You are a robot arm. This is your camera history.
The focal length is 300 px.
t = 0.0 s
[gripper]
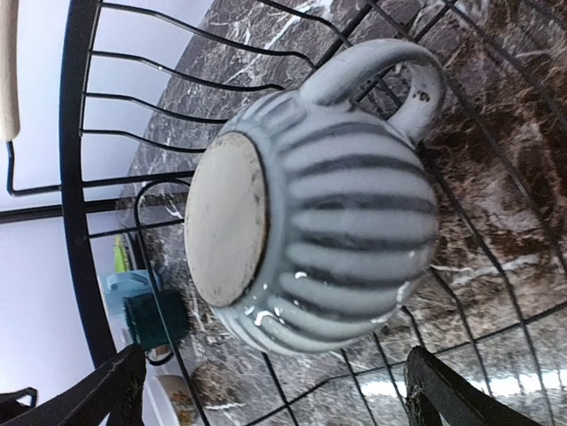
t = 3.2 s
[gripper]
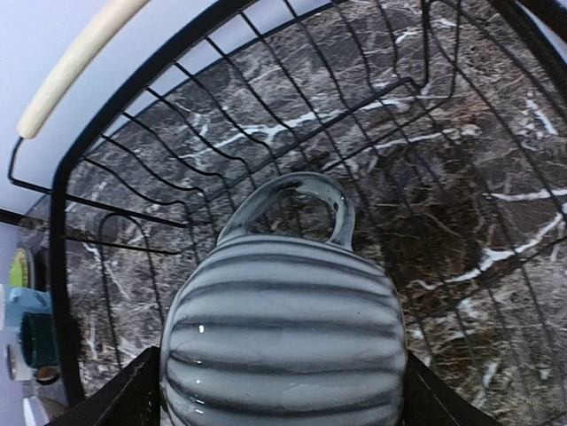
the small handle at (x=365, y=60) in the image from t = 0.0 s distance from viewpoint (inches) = 3.1
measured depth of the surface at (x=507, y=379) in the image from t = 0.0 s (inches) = 4.3
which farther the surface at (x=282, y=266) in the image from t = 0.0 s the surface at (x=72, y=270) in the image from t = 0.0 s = surface at (x=72, y=270) in the image from t = 0.0 s
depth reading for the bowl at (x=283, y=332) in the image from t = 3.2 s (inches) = 2.9
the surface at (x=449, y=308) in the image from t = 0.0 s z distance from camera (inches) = 5.5
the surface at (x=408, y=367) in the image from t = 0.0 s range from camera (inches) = 3.7
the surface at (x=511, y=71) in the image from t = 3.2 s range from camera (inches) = 7.7
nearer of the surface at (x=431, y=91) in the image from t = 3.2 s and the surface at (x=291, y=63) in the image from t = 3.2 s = surface at (x=431, y=91) in the image from t = 3.2 s
